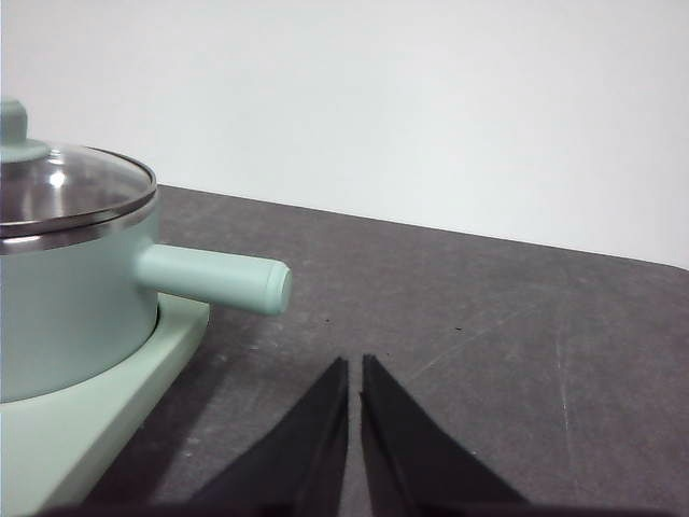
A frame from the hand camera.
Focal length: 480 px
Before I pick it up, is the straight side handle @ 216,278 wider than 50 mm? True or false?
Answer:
False
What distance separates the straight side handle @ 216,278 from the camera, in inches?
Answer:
10.3 in
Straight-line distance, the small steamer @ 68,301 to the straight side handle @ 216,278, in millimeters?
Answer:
70 mm
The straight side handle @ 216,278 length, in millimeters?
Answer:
84 mm
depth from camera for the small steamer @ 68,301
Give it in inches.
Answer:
9.3 in
